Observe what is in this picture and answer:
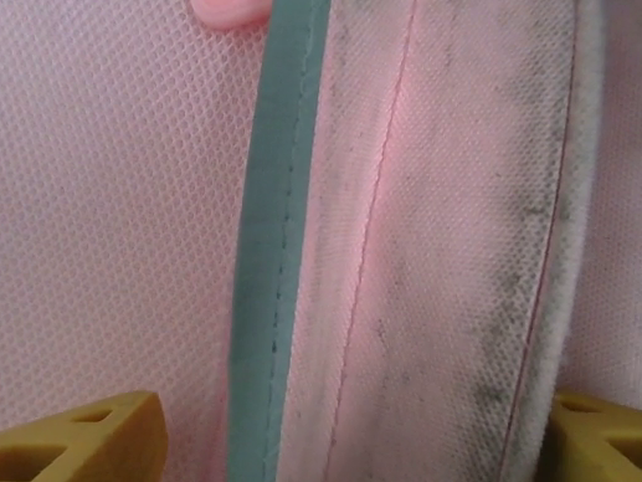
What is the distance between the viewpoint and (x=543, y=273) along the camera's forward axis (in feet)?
0.242

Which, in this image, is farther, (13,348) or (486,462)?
(13,348)

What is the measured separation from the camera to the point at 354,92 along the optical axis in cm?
9.2

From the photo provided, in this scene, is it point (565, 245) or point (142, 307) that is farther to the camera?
point (142, 307)

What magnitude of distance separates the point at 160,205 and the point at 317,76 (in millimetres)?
44

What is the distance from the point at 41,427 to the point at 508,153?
87 millimetres

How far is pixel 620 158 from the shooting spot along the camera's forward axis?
9.3 centimetres

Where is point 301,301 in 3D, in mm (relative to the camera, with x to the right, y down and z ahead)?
(-4, 11, 92)

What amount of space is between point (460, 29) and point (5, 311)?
0.358 feet

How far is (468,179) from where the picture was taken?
0.084m

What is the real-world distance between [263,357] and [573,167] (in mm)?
61

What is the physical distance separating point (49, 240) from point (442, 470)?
9.2cm

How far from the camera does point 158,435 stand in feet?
0.305

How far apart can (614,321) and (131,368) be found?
0.323 ft

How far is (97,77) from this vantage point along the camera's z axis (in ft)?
0.352

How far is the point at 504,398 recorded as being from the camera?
0.248ft

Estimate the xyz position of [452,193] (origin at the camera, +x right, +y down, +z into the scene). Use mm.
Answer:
(23, -8, 86)

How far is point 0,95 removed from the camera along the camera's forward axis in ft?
0.349

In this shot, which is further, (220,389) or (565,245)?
(220,389)

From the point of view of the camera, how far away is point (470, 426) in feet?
0.260

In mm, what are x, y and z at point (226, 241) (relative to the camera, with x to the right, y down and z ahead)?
(-20, 0, 104)
